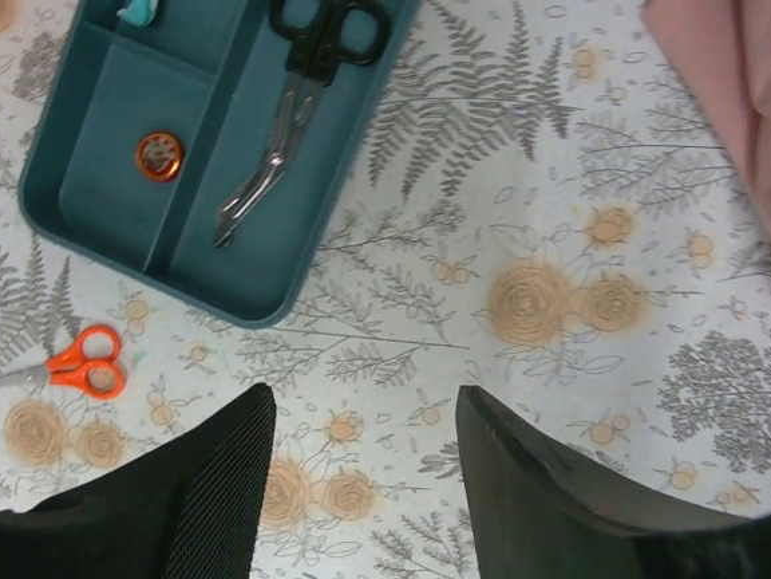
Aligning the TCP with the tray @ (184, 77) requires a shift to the left.
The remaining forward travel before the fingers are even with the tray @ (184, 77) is 8.5 in.
